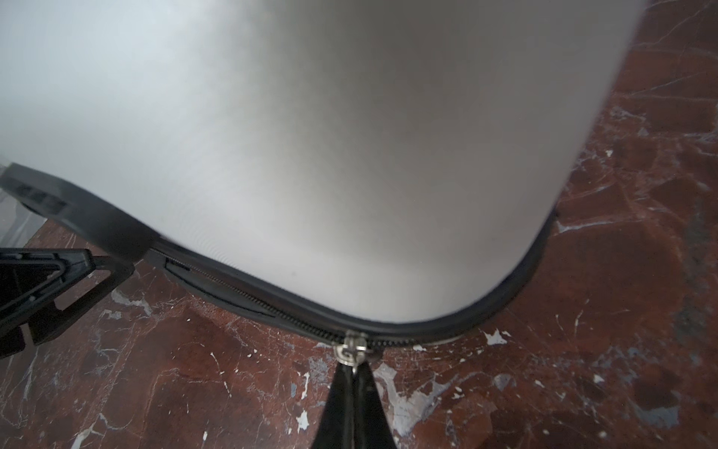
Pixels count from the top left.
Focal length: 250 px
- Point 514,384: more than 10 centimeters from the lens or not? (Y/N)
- Y.
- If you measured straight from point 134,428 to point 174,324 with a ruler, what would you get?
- Approximately 8 centimeters.
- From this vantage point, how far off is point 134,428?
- Approximately 22 centimeters.
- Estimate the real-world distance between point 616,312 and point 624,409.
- Approximately 5 centimeters.
